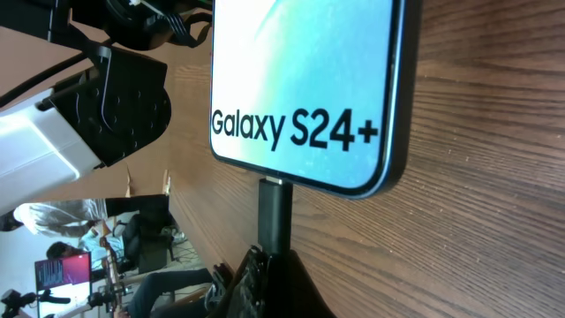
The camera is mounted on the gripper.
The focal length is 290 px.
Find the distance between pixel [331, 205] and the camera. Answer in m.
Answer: 0.312 m
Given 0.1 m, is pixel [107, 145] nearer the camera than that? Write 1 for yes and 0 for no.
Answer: 0
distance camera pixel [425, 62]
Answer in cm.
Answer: 22.6 cm
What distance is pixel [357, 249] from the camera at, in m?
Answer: 0.285 m
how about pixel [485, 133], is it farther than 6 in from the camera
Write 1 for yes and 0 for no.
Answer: 1
